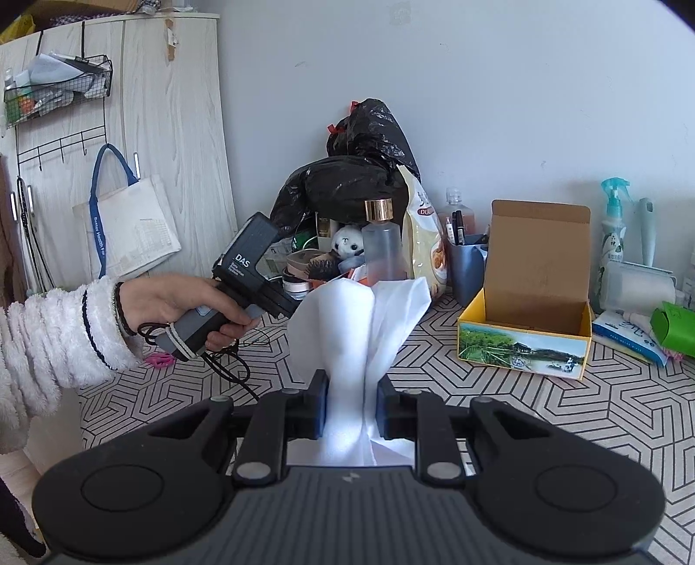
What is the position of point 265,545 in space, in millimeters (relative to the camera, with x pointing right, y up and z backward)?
(-13, -37, -38)

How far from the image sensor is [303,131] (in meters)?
0.782

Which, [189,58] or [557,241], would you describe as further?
[189,58]

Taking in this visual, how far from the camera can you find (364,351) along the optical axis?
4.54 inches

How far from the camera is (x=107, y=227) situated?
0.741 metres

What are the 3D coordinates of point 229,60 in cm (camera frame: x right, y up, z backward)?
(-45.9, 89.6, -89.6)

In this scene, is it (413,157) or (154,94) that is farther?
(154,94)

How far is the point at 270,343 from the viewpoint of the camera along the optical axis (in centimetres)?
47.8

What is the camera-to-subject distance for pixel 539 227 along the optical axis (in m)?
0.400

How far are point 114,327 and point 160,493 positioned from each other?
0.319 meters

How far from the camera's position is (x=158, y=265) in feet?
3.056

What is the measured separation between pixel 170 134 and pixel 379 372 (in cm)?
116.6

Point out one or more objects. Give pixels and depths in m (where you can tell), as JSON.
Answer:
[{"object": "counter", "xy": [565, 391], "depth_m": 0.284}, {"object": "white shopping bag", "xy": [361, 330]}]

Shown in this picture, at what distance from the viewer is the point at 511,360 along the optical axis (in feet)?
1.075

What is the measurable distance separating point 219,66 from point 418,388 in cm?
132.3

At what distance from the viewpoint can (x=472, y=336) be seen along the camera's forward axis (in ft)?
1.139

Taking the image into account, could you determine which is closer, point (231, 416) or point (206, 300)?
point (231, 416)

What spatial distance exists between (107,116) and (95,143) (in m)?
0.103
